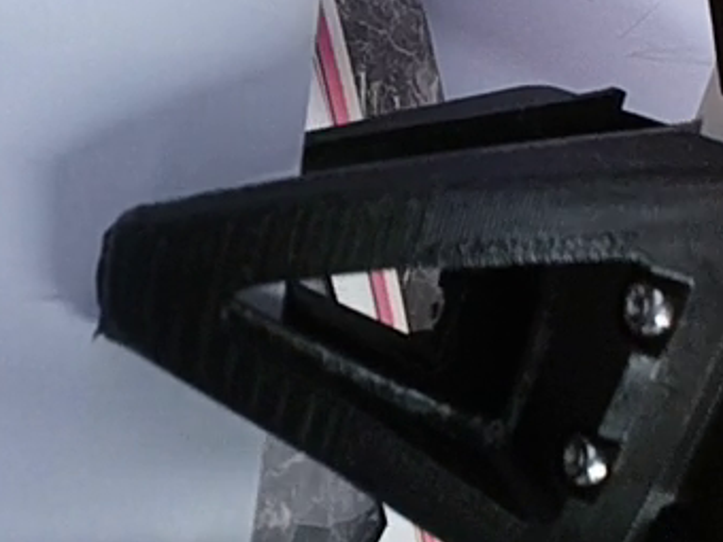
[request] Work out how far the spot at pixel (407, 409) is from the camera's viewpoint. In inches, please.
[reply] Depth: 3.9 in.
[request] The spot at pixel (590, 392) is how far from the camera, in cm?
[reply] I'd say 9.2 cm.
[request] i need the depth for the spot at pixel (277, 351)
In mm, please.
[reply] The depth is 93 mm.
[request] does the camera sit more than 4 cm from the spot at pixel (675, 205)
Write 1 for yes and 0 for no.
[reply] 1
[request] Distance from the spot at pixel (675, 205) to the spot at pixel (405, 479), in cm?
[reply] It's about 5.0 cm.
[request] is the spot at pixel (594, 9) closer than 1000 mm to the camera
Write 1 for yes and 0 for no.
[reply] 1
